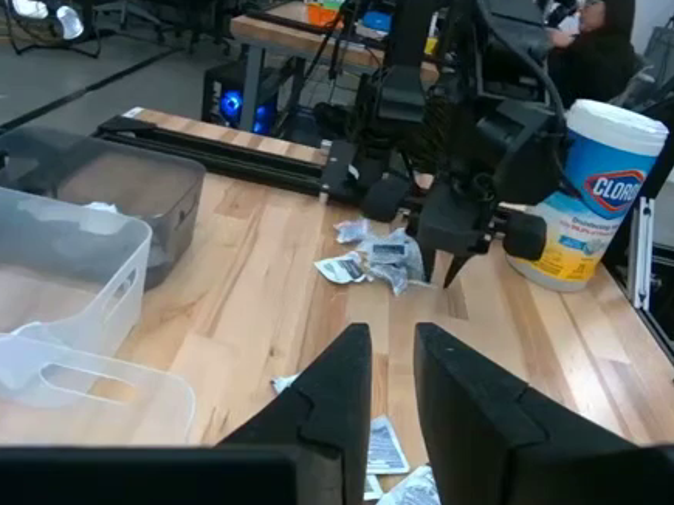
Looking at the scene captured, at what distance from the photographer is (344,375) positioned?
78mm

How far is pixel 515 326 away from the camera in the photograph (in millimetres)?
535

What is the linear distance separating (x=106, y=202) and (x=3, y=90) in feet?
10.512

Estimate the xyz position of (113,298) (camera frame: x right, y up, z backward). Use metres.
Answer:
(-0.158, -0.032, -0.357)

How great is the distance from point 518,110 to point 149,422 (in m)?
0.365

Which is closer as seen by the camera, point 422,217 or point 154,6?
point 422,217

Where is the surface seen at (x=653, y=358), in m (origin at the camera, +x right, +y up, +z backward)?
(0.345, -0.116, -0.534)

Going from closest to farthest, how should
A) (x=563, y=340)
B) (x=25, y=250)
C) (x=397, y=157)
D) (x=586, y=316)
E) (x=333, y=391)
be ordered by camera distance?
(x=333, y=391) < (x=25, y=250) < (x=563, y=340) < (x=586, y=316) < (x=397, y=157)

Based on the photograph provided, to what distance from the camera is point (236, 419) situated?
1.195ft

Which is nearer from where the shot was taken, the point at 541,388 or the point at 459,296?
the point at 541,388

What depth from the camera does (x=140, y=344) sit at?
1.336 ft

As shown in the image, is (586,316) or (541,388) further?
(586,316)

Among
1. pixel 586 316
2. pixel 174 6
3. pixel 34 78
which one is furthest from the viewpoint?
pixel 174 6

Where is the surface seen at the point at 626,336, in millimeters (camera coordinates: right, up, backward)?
(330, -96, -559)

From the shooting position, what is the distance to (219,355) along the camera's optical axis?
41.4 cm

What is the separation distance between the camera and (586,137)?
0.538m

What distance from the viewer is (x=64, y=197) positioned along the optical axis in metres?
0.567

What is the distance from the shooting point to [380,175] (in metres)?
0.686

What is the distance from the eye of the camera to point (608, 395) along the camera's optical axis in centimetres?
46.8

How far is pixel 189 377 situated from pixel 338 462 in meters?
0.361

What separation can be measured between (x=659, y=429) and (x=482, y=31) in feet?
1.265

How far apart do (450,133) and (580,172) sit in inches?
7.62

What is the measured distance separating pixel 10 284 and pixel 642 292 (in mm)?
699
